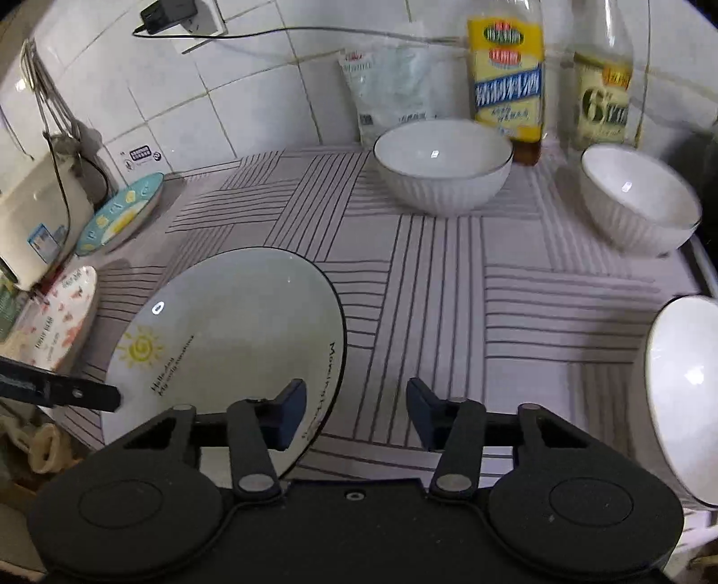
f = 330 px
Input: What distance separates the white bag at column 395, row 90 from the spot at column 208, row 379? Reply in plain English.
Output: From the white bag at column 395, row 90 to the spot at column 208, row 379 it is 35.4 centimeters.
Input: Give a pixel on a yellow sun, and its distance along the optical axis in cm.
Output: column 141, row 347, 24.3 centimeters
